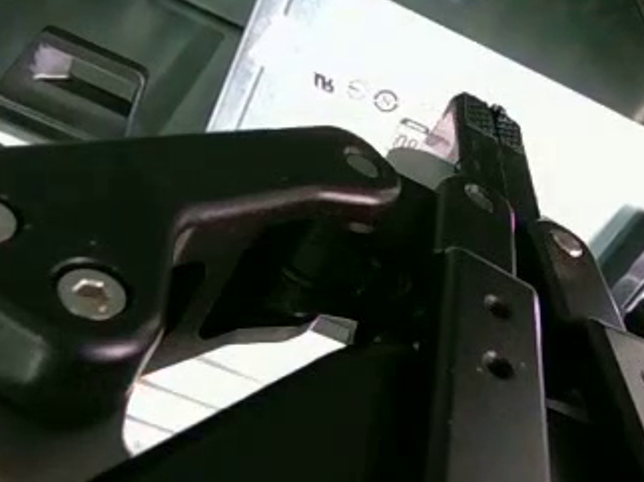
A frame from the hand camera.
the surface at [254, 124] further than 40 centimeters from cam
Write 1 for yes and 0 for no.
0
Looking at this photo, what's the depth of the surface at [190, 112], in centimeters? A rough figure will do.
Roughly 30 centimeters from the viewpoint.
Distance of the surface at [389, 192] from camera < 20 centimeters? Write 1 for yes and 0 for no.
1
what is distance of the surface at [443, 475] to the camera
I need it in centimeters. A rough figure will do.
It's 7 centimeters away.
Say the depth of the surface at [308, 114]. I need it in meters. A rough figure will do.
0.22 meters, roughly.
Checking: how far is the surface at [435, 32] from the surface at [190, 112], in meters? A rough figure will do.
0.13 meters or so.
